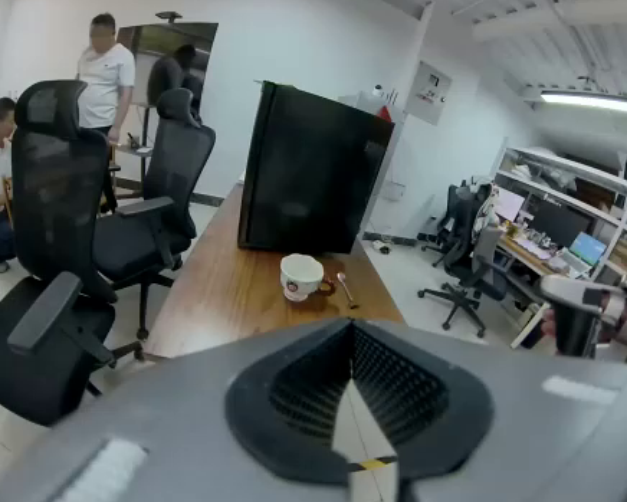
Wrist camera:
1. Where along the depth axis is pixel (183, 212), counting from the camera in m? Tell me briefly.
1.047 m.
2. Please report the distance between the lens and pixel (429, 288). (Unit: m) Answer in a sentence.
That's 2.001 m.
3. Let me know the depth of pixel (367, 160). (Unit: m) Tell me briefly.
Roughly 0.577 m from the viewpoint.
4. For this image, determine the depth of pixel (199, 252). (Unit: m) Answer in a sentence.
I'd estimate 0.618 m.
5. Say which is more distant from the camera: pixel (539, 314) or pixel (412, 351). Answer in a sentence.
Pixel (539, 314) is further away.
6. What is the distance between the camera and pixel (282, 17) in m? Tell me briefly.
About 1.372 m.
